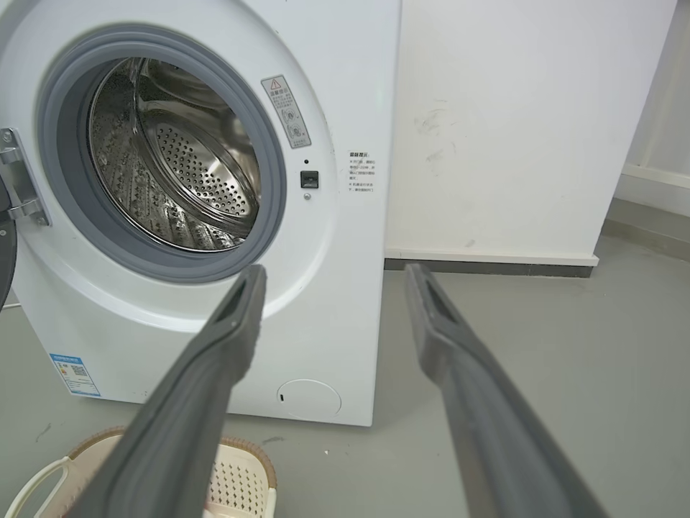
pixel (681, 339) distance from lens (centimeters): 90
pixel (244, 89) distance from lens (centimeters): 40
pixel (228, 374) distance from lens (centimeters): 8
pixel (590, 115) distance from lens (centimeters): 91
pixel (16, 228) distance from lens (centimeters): 49
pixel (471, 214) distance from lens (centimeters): 106
